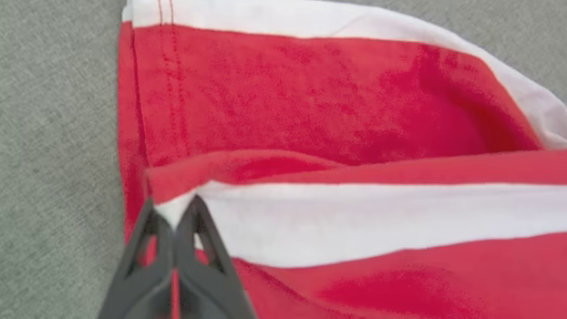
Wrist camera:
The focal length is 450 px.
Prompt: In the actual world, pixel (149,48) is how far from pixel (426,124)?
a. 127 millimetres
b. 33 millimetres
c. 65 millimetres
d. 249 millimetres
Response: a

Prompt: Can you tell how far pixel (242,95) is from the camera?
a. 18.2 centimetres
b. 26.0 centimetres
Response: a

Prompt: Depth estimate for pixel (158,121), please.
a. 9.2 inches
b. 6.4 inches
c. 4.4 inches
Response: b

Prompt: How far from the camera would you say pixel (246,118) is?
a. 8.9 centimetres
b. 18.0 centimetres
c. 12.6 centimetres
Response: b

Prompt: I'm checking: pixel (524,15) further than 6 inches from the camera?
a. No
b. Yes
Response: b

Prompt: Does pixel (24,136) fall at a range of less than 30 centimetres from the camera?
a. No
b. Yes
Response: b

